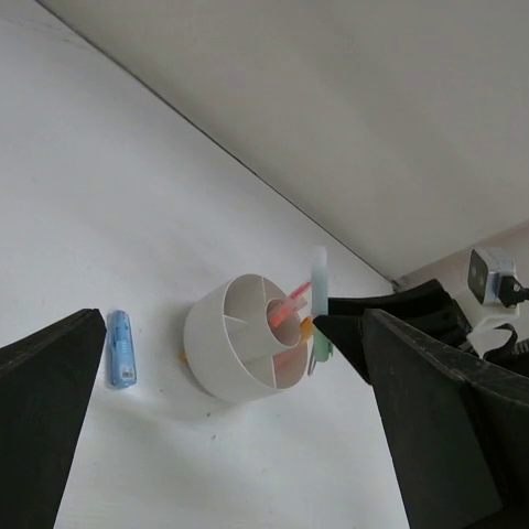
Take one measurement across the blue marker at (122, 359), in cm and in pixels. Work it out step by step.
True size: about 8.3 cm
Opposite edges: (121, 311), (123, 387)
Apparent size = sqrt((123 - 121)^2 + (387 - 311)^2) = 76 px
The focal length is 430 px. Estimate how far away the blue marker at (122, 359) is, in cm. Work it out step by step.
Depth = focal length * true size / apparent size = 430 * 8.3 / 76 = 47.0 cm
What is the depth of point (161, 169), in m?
0.65
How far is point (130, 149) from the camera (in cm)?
61.9
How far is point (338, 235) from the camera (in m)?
1.01
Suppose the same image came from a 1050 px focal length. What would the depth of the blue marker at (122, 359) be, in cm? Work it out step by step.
Depth = focal length * true size / apparent size = 1050 * 8.3 / 76 = 114.7 cm
